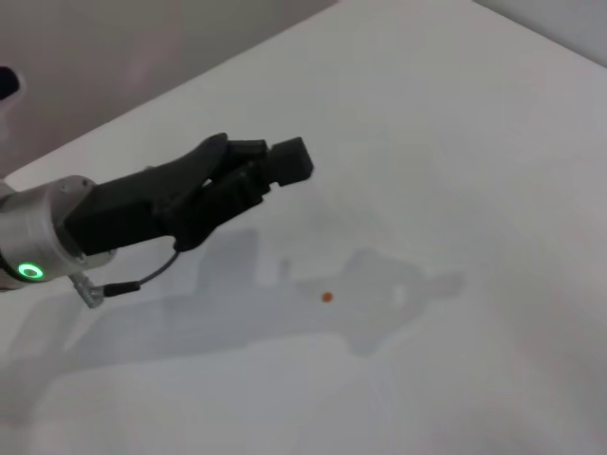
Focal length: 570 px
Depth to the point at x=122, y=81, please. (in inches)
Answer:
I'd say 34.4 inches.
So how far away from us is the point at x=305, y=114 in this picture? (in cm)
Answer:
Close to 64.5 centimeters.
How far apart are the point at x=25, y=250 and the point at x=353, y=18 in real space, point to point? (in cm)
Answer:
Somewhere around 55.2 centimeters.
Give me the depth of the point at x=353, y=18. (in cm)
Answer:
Maybe 75.2 centimeters.
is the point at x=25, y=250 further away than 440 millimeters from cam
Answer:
no
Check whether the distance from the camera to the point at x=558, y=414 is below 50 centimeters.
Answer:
yes
